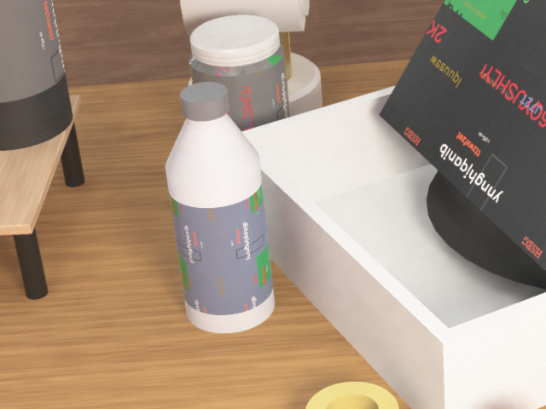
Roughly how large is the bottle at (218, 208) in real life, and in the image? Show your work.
Real size ~ 17.1 cm
Edge pixels: (201, 83), (235, 331)
Size in pixels = sqrt((235 - 201)**2 + (331 - 83)**2) = 250 px
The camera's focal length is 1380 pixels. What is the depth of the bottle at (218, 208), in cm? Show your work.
Depth = focal length * real size / size in pixels = 1380 * 17.1 / 250 = 94.4 cm
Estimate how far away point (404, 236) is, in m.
1.007
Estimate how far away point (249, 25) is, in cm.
107.3
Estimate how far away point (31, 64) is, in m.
1.009
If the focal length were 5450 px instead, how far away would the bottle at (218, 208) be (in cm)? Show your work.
Depth = focal length * real size / size in pixels = 5450 * 17.1 / 250 = 372.8 cm
